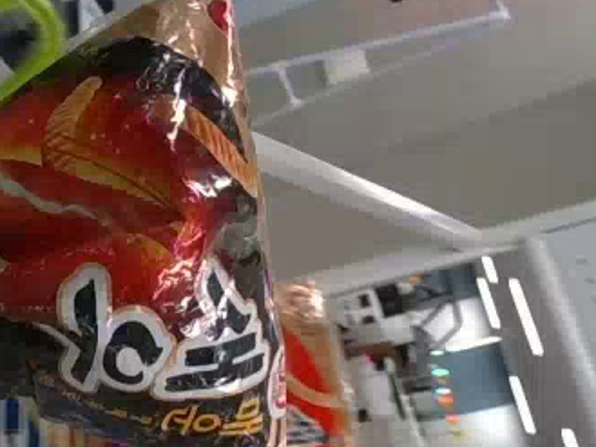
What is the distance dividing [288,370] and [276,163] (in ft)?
0.51

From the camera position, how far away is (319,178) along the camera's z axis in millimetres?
458

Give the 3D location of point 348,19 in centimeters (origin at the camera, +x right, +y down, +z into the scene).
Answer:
(14.2, -60.5, 222.4)

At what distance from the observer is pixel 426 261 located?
57.5cm

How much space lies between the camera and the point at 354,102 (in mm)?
2110

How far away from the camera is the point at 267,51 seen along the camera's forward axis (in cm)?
229.7

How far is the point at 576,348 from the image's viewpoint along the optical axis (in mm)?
511

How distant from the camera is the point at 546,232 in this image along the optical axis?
0.56 meters

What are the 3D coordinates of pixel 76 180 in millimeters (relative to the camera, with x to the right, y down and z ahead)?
(-54, -11, 172)

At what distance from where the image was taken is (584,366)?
503 millimetres

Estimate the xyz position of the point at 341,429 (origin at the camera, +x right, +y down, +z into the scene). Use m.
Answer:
(0.030, 0.144, 0.491)

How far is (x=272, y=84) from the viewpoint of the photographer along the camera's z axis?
6.648 feet

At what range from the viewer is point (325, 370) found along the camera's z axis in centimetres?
51.1
